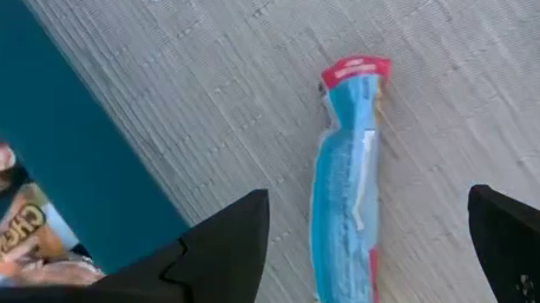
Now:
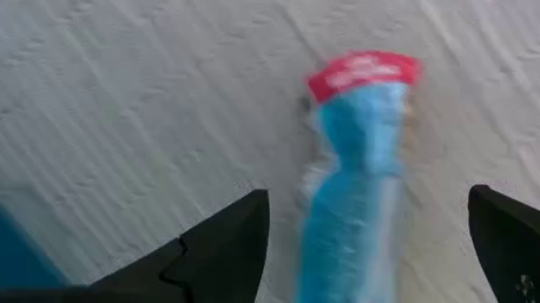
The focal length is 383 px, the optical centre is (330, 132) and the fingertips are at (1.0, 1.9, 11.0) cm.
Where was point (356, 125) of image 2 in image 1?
[349, 101]
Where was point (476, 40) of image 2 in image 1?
[434, 47]
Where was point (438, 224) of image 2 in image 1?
[409, 170]
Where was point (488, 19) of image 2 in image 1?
[442, 33]
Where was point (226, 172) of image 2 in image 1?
[272, 134]
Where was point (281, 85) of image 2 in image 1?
[306, 78]
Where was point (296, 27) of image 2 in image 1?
[317, 41]
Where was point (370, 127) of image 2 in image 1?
[357, 102]
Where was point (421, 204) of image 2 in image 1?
[397, 156]
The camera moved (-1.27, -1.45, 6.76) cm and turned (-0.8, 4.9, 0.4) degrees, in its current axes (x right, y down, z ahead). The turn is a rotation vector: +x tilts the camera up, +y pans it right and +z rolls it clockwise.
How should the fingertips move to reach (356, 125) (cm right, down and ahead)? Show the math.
Match in image 1: (349, 101)
Lens distortion: small
Without the rotation = (349, 101) rotated by (0.8, -4.9, -0.4) degrees = (316, 96)
Shift in x = 316 - 356 = -40 px
Pixels from centre = 316 - 330 = -14 px
Depth = (focal length * move right - pixels from centre * move ahead) / shift = (383 * (-1.27) - (-14) * 6.76) / (-40) = (-486.41 - (-94.64)) / (-40) = -391.77 / (-40) = 9.8 cm
Right of the camera = (x - centre x) * depth / focal length = (356 - 330) * 9.8 / 383 = 0.7 cm
Down from the camera = (y - centre y) * depth / focal length = (125 - 132) * 9.8 / 383 = -0.2 cm
From the fingertips = (right, down, depth) - fingertips = (0.7, -0.2, 9.8) - (1.0, 1.9, 11.0) = (-0.3, -2.1, -1.2) cm
Would the fingertips close on that exact spot? no
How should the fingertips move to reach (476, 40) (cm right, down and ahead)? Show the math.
Match in image 1: (434, 47)
Lens distortion: small
Without the rotation = (434, 47) rotated by (0.8, -4.9, -0.4) degrees = (399, 42)
Shift in x = 399 - 476 = -77 px
Pixels from centre = 399 - 330 = 69 px
Depth = (focal length * move right - pixels from centre * move ahead) / shift = (383 * (-1.27) - 69 * 6.76) / (-77) = (-486.41 - 466.44) / (-77) = -952.85 / (-77) = 12.4 cm
Right of the camera = (x - centre x) * depth / focal length = (476 - 330) * 12.4 / 383 = 4.7 cm
Down from the camera = (y - centre y) * depth / focal length = (40 - 132) * 12.4 / 383 = -3.0 cm
From the fingertips = (right, down, depth) - fingertips = (4.7, -3.0, 12.4) - (1.0, 1.9, 11.0) = (3.7, -4.9, 1.4) cm
Would the fingertips close on that exact spot? no
